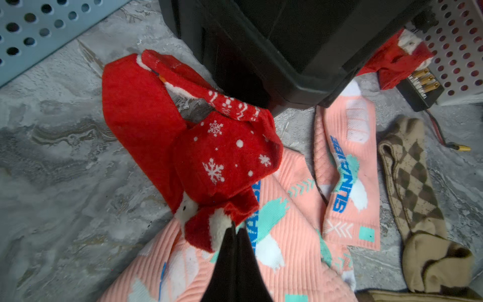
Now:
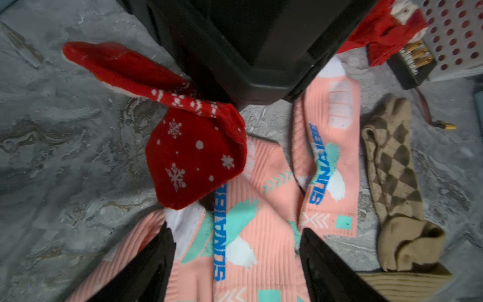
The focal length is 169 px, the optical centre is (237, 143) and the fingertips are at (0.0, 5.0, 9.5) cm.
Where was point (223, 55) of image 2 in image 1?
[277, 64]
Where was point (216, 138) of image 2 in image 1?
[253, 139]
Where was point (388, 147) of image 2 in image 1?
[404, 164]
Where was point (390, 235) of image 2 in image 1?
[415, 253]
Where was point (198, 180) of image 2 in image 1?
[237, 176]
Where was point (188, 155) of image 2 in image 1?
[228, 152]
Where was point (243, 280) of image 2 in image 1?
[270, 283]
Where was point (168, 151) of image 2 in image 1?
[208, 147]
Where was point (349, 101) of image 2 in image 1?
[365, 117]
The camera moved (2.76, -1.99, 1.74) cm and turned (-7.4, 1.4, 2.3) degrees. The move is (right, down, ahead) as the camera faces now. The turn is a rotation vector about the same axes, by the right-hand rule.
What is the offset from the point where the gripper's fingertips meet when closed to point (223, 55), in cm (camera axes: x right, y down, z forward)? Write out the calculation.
In image 1: (277, 64)
Lens distortion: small
Without the rotation = (277, 64) rotated by (7.4, -1.4, -2.3) degrees = (272, 34)
Parallax in x = 272 - 223 = 49 px
Pixels from centre = 272 - 237 = 35 px
Depth = (focal length × move right - pixels from centre × move ahead) / parallax = (169 × 2.76 - 35 × 1.74) / 49 = (466.44 - 60.9) / 49 = 405.54 / 49 = 8.3 cm
Right of the camera ≈ -0.7 cm
Down from the camera ≈ -4.0 cm
From the fingertips = (right, down, depth) - fingertips = (-0.7, -4.0, 8.3) - (0.0, 5.0, 9.5) = (-0.7, -9.0, -1.2) cm
Between the fingers? no
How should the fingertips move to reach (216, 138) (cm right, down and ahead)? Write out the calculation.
In image 1: (253, 139)
Lens distortion: small
Without the rotation = (253, 139) rotated by (7.4, -1.4, -2.3) degrees = (248, 116)
Parallax in x = 248 - 216 = 32 px
Pixels from centre = 248 - 237 = 11 px
Depth = (focal length × move right - pixels from centre × move ahead) / parallax = (169 × 2.76 - 11 × 1.74) / 32 = (466.44 - 19.14) / 32 = 447.3 / 32 = 14.0 cm
Right of the camera = (x - centre x) × depth / focal length = (216 - 237) × 14.0 / 169 = -1.7 cm
Down from the camera = (y - centre y) × depth / focal length = (138 - 143) × 14.0 / 169 = -0.4 cm
From the fingertips = (right, down, depth) - fingertips = (-1.7, -0.4, 14.0) - (0.0, 5.0, 9.5) = (-1.7, -5.4, 4.5) cm
Between the fingers? no
